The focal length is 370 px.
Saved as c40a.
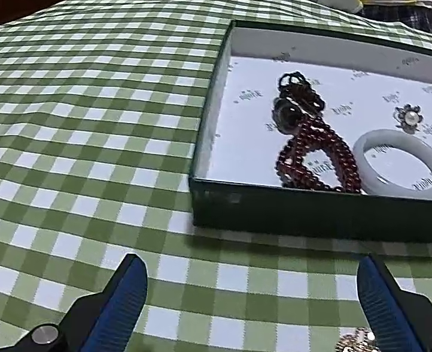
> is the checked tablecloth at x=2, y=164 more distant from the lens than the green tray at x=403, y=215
yes
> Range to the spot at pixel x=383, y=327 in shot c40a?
roughly 8.8 cm
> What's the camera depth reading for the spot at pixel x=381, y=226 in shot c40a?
roughly 17.8 cm
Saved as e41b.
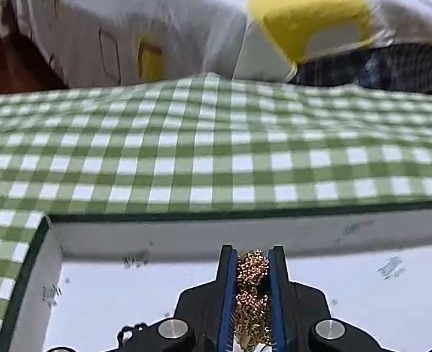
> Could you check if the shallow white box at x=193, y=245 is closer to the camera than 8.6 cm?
no
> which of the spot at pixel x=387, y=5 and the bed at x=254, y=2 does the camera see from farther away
the spot at pixel x=387, y=5
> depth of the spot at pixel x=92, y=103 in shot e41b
roughly 35.8 cm
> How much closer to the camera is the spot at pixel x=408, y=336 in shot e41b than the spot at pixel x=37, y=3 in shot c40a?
160.2 cm
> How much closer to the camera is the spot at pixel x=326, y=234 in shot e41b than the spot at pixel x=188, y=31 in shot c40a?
18.3 cm
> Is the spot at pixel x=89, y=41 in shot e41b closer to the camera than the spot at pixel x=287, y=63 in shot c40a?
no
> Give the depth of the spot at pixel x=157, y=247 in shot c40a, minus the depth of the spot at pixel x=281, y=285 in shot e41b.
8.7 cm
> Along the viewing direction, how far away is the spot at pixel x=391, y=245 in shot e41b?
roughly 20.9 cm
